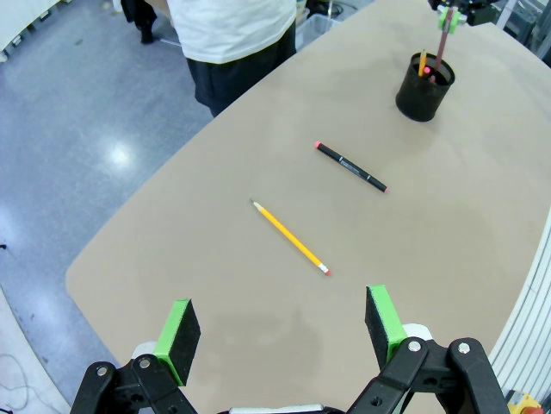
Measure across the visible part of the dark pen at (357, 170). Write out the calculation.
True size: about 13.8 cm
Edges: (315, 143), (388, 191)
Size in pixels = sqrt((388 - 315)^2 + (191 - 143)^2) = 87 px
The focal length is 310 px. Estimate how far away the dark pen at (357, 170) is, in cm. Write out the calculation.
Distance = focal length * true size / size in pixels = 310 * 13.8 / 87 = 49.2 cm
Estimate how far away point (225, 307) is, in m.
0.417
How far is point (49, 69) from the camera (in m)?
1.978
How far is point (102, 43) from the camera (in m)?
2.022
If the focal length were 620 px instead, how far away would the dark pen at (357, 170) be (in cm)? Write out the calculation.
Distance = focal length * true size / size in pixels = 620 * 13.8 / 87 = 98.3 cm
